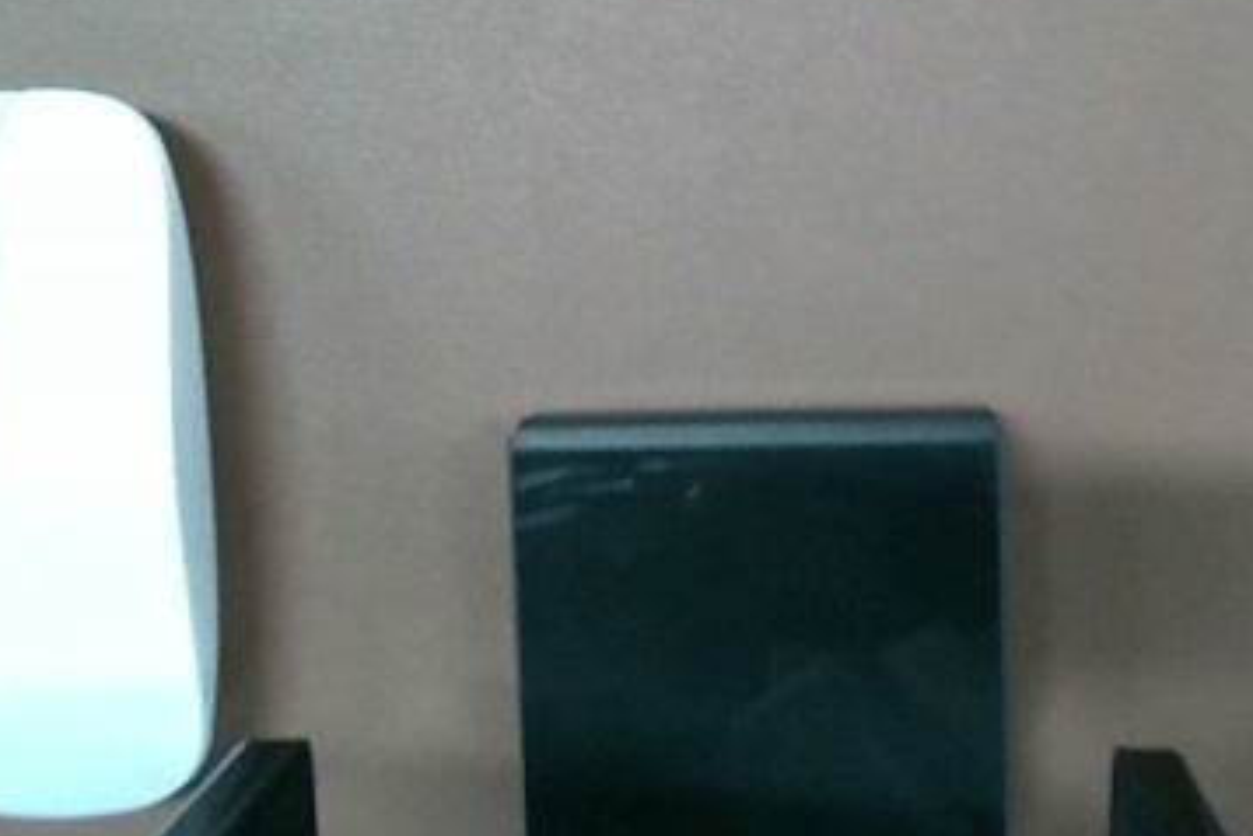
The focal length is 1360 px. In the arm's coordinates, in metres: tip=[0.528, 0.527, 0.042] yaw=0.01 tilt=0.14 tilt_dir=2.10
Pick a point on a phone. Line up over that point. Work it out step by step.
Phone: at (764, 690)
Spot straight below the gripper: (753, 701)
Error right in the image: about 0.001 m
Error up in the image: about 0.001 m
Image right, in the arm's axes = (cos(yaw), sin(yaw)) = (cos(0.01), sin(0.01)) = (1.000, 0.010)
Image up, in the arm's axes = (-sin(yaw), cos(yaw)) = (-0.010, 1.000)
Move = error right * image right + error up * image up = 0.001 * (1.000, 0.010) + 0.001 * (-0.010, 1.000) = (0.001, 0.001) m
Target = tip + move = (0.528, 0.527) + (0.001, 0.001) = (0.529, 0.528) m
Length of the move = sqrt(0.001^2 + 0.001^2) = 0.001 m
Already lined up (within 0.02 m)? 0.001 < 0.02, so yes
